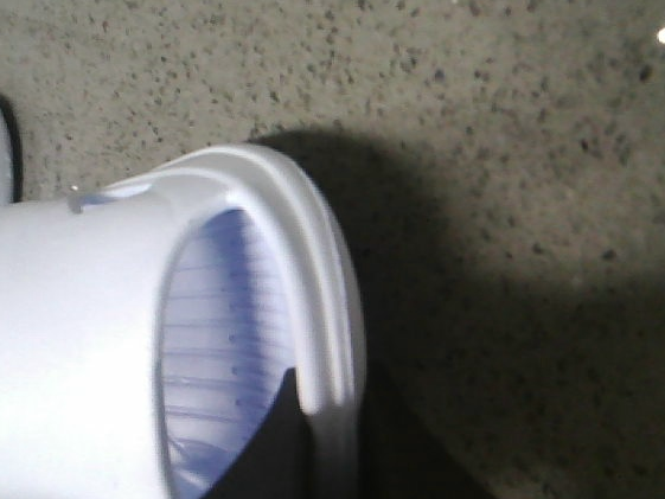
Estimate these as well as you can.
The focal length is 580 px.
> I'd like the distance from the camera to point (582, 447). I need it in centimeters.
Approximately 12 centimeters.
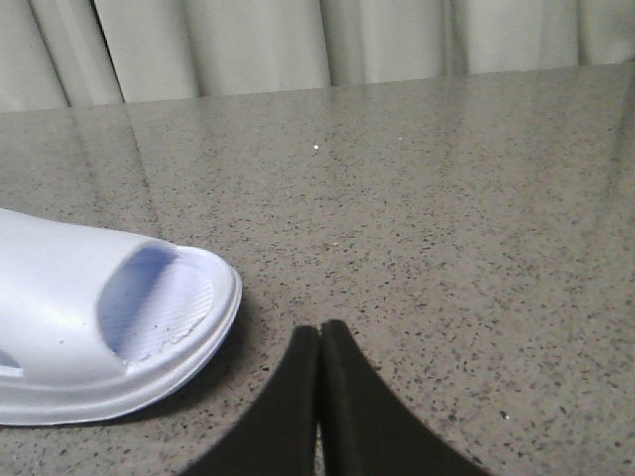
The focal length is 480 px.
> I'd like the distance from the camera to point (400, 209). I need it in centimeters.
Approximately 31 centimeters.
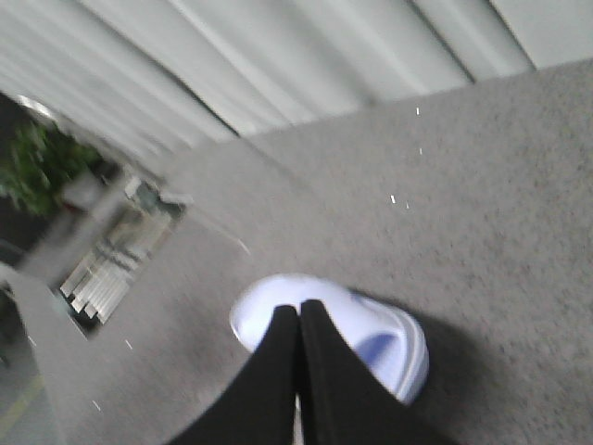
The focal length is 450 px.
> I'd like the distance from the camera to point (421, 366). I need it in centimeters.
Approximately 29 centimeters.
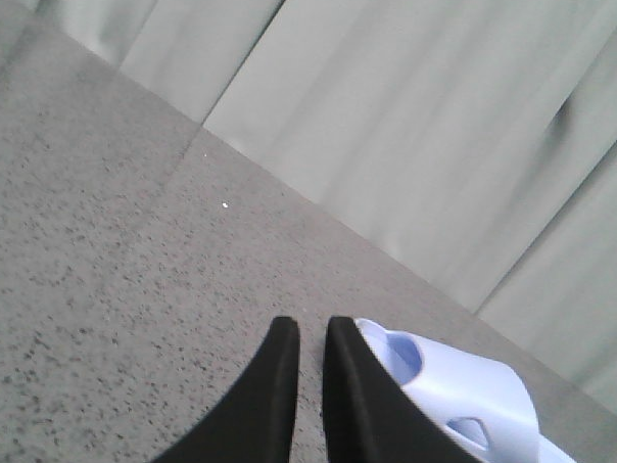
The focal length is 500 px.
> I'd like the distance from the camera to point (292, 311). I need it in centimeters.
Approximately 37 centimeters.
